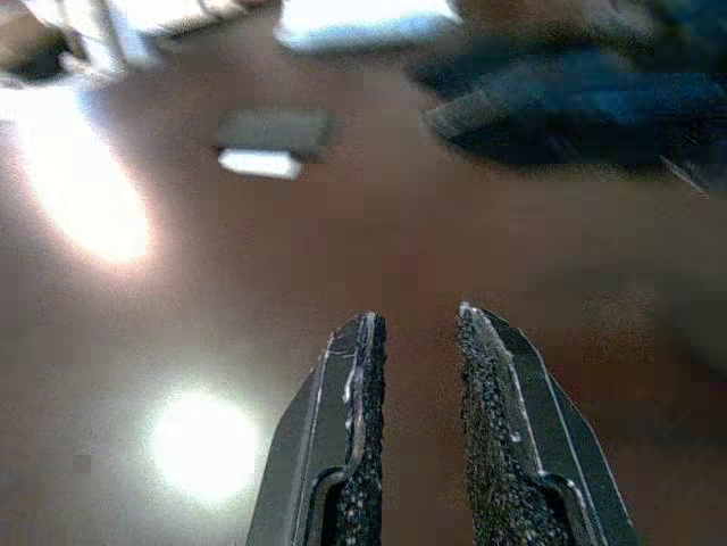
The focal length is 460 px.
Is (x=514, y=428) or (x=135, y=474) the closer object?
(x=514, y=428)

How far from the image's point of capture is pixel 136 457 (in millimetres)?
213

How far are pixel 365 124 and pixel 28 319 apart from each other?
0.279 m

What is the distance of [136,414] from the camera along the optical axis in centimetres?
22.8

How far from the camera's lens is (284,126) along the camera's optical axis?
0.401 meters

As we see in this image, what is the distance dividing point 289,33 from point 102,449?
45.7 centimetres

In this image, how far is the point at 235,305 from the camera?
0.890ft

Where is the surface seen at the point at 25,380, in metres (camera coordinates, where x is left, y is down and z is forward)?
(0.186, 0.058, 0.249)

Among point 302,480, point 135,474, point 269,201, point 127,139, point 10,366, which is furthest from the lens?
point 127,139

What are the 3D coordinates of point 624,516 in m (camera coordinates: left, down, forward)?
(-0.034, 0.033, 0.062)

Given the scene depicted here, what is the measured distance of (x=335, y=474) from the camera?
6.5cm

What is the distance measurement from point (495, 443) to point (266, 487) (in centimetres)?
3.7

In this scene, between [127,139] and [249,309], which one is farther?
[127,139]

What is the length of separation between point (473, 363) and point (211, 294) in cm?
21.8

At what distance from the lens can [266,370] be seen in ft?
0.782

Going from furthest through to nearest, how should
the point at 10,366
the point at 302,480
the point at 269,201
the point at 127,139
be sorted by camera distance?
1. the point at 127,139
2. the point at 269,201
3. the point at 10,366
4. the point at 302,480

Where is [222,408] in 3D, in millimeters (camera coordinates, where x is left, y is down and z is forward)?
(72, 67, 226)

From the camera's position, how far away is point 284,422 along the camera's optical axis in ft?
0.256

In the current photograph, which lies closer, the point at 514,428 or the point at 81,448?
the point at 514,428

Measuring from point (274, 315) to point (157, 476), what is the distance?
0.097 meters

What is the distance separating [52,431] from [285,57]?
1.372 feet

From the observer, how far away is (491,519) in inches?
2.94

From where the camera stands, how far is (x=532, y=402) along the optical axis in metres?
0.074
